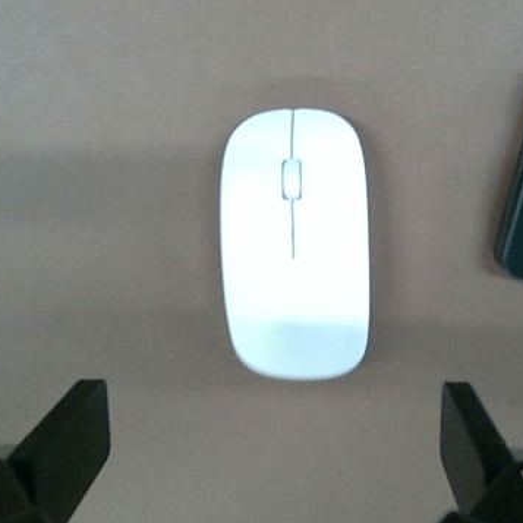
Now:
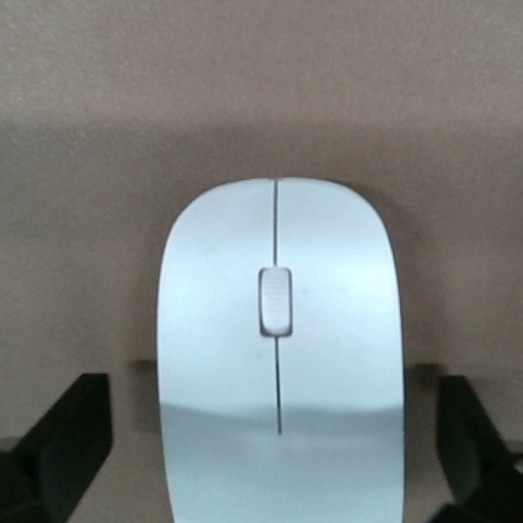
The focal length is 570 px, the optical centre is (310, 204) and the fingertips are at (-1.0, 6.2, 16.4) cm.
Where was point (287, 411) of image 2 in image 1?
[297, 246]
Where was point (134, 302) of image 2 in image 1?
[204, 196]
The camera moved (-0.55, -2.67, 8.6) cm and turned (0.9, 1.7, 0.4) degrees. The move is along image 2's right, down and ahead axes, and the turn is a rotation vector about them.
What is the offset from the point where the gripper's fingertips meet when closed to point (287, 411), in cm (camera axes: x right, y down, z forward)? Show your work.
Same point in image 1: (297, 246)
Lens distortion: small
Corrected for the turn = (297, 246) rotated by (-0.9, -1.7, -0.4) degrees = (280, 255)
Shift in y = 255 - 411 = -156 px
Pixels from centre = 255 - 204 = 51 px
Depth = (focal length × move down - pixels from centre × move ahead) / shift = (570 × (-2.67) - 51 × 8.6) / (-156) = (-1521.9 - 438.6) / (-156) = -1960.5 / (-156) = 12.6 cm
Right of the camera = (x - centre x) × depth / focal length = (287 - 310) × 12.6 / 570 = -0.5 cm
Down from the camera = (y - centre y) × depth / focal length = (411 - 204) × 12.6 / 570 = 4.6 cm
From the fingertips = (right, down, depth) - fingertips = (-0.5, 4.6, 12.6) - (-1.0, 6.2, 16.4) = (0.5, -1.6, -3.8) cm
Between the fingers? no
